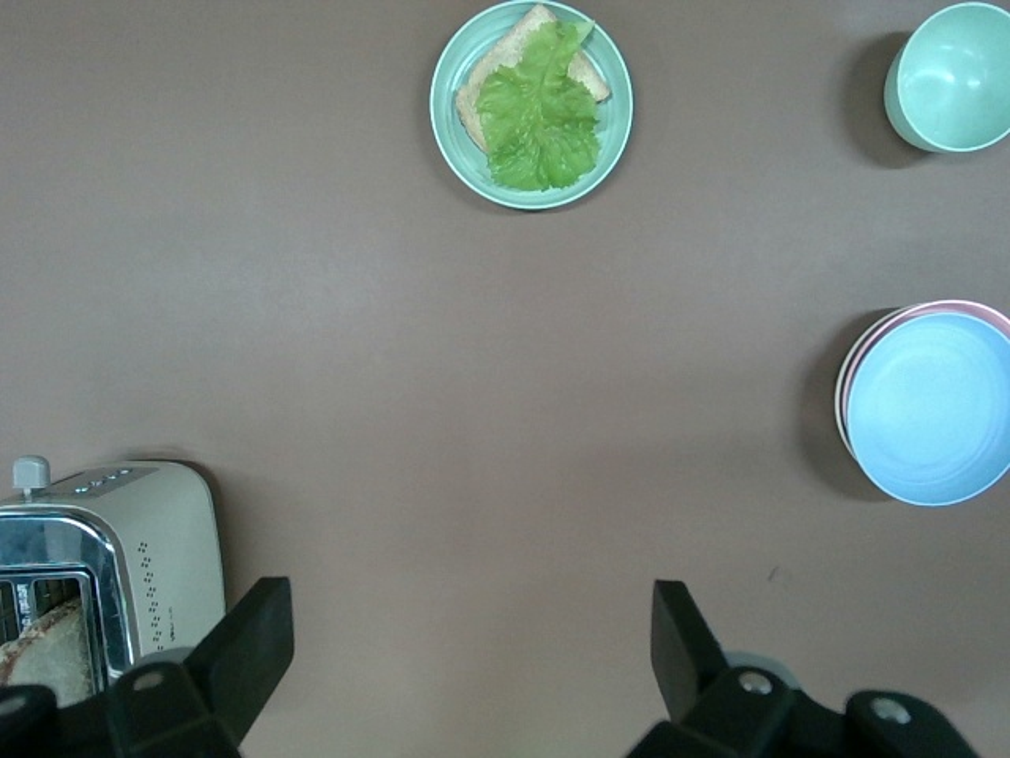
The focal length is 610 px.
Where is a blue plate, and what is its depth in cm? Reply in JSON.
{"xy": [931, 408], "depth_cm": 65.0}
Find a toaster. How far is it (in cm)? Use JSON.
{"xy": [93, 555], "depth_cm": 47.8}
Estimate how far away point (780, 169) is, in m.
0.627
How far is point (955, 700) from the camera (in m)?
0.705
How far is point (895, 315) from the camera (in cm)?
61.9
